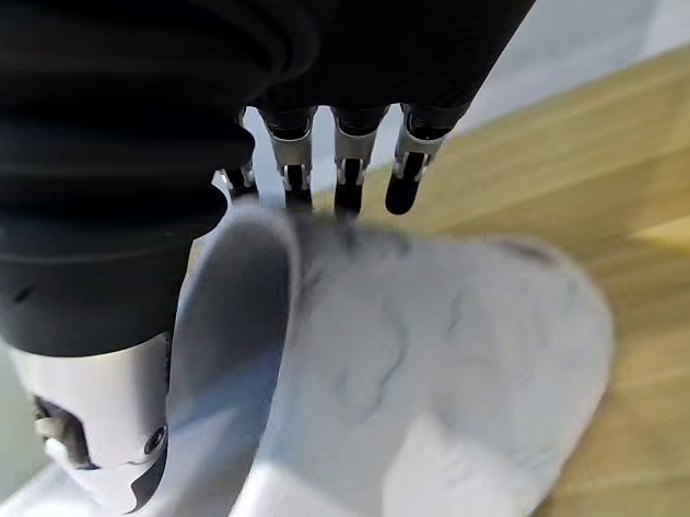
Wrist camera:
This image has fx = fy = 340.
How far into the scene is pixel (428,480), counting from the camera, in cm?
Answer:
12.3 cm
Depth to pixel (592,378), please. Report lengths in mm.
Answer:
159 mm
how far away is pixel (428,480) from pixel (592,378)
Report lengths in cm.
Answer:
9.2 cm
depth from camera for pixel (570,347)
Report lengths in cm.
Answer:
16.3 cm
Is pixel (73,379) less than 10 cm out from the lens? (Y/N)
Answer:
Y
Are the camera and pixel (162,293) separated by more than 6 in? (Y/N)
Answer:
N
